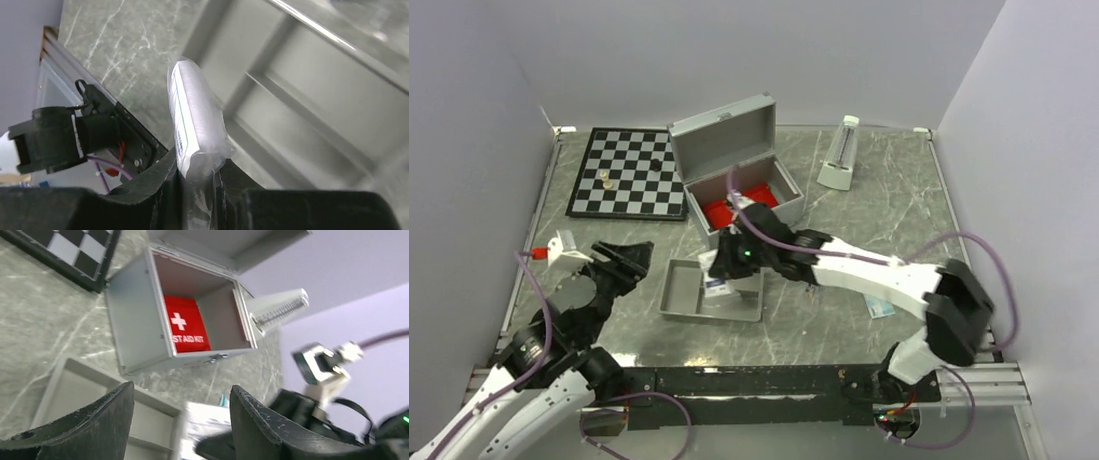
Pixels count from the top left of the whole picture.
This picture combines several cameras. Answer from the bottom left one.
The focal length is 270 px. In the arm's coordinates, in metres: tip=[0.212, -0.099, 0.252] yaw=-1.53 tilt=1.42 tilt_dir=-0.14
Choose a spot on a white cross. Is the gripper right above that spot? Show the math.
White cross: pixel (182, 322)
Going straight down, the gripper lands at: (18, 432)
Error right in the image: about 0.211 m
Error up in the image: about 0.235 m
Image right, in the arm's axes = (cos(yaw), sin(yaw)) = (cos(-1.53), sin(-1.53)) = (0.041, -0.999)
Image up, in the arm's axes = (-sin(yaw), cos(yaw)) = (0.999, 0.041)
Move = error right * image right + error up * image up = 0.211 * (0.041, -0.999) + 0.235 * (0.999, 0.041) = (0.243, -0.201) m
Goal = tip + move = (0.212, -0.099) + (0.243, -0.201) = (0.455, -0.300) m
Length of the move = sqrt(0.243^2 + (-0.201)^2) = 0.315 m
Lined up (within 0.02 m)? 0.315 >= 0.02, so no
